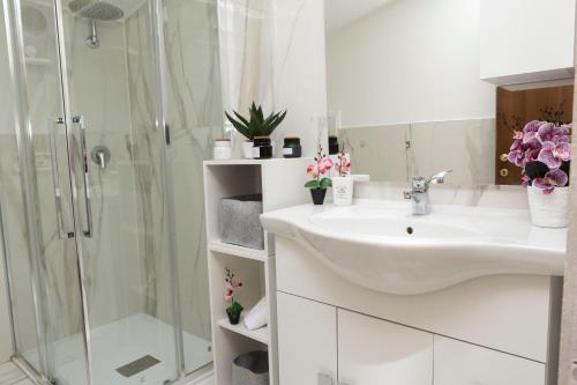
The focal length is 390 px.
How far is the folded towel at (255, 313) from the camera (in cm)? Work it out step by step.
Edge pixels: (244, 326), (268, 303)
Physical span: about 13.6 cm
Span in pixels = sqrt((268 - 244)^2 + (326 - 303)^2) = 33 px
Depth = focal length * physical span / span in pixels = 390 * 13.6 / 33 = 160.7 cm
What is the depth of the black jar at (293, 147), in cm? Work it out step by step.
Edge pixels: (292, 137), (292, 157)
Physical span: about 8.6 cm
Span in pixels = 157 - 137 = 20 px
Depth = focal length * physical span / span in pixels = 390 * 8.6 / 20 = 167.7 cm
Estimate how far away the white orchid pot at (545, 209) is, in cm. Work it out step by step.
Edge pixels: (555, 187), (555, 228)
Physical span: about 10.3 cm
Span in pixels = 228 - 187 = 41 px
Depth = focal length * physical span / span in pixels = 390 * 10.3 / 41 = 98.0 cm
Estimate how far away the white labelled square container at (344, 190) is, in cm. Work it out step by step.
Edge pixels: (342, 176), (342, 205)
Physical span: about 11.3 cm
Span in pixels = 205 - 176 = 29 px
Depth = focal length * physical span / span in pixels = 390 * 11.3 / 29 = 152.0 cm
